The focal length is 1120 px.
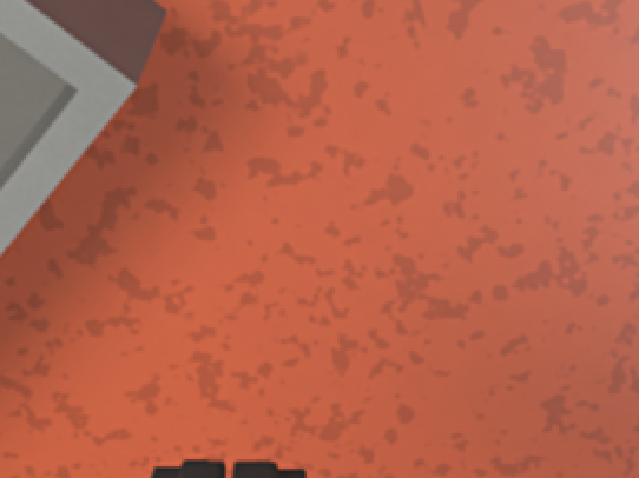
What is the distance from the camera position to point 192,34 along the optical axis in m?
0.240

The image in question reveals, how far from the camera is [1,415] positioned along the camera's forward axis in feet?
0.933

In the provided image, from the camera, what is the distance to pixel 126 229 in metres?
0.261

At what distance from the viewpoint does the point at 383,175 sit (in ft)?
0.836

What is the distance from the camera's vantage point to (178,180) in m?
0.255

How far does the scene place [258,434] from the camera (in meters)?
0.288

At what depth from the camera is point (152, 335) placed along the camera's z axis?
0.274 meters

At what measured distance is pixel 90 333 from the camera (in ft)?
0.897
